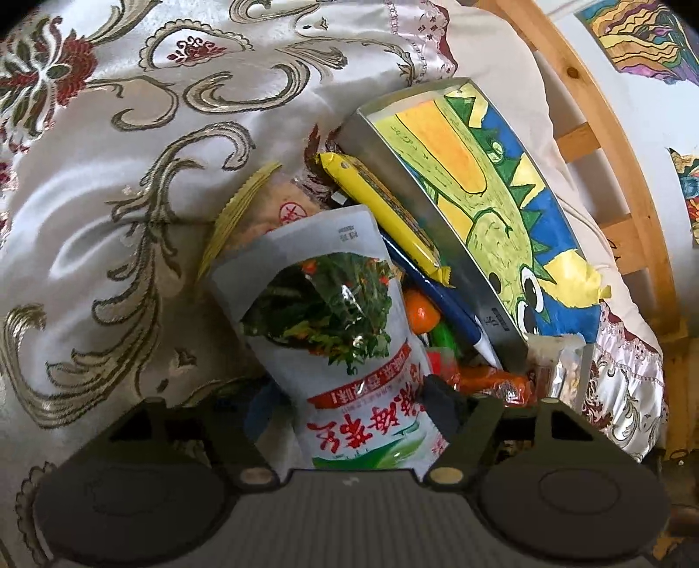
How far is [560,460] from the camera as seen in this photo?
56 mm

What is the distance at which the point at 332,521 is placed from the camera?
0.047 metres

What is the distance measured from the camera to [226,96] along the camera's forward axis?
0.429ft

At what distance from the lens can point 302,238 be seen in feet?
0.392

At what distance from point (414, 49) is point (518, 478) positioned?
323 mm

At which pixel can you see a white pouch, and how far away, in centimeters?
(332,323), 11.9 centimeters

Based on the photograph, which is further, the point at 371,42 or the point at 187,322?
the point at 371,42

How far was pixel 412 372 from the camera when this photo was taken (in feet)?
0.458

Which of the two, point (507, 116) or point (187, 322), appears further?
point (507, 116)

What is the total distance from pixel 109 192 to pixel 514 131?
1.373 feet

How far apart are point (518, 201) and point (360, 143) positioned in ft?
0.798

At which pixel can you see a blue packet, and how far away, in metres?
(437, 297), 0.199 metres

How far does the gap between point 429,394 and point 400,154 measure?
0.198m

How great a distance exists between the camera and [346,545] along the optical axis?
0.135 ft

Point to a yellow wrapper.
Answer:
(385, 210)

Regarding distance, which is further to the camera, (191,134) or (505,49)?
(505,49)

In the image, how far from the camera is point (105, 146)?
0.096m

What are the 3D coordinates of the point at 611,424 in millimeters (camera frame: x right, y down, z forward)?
(401, 185, 352)

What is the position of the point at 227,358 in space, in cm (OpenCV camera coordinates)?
(-5.7, 2.5, 14.1)

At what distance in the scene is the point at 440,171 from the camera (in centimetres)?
26.9
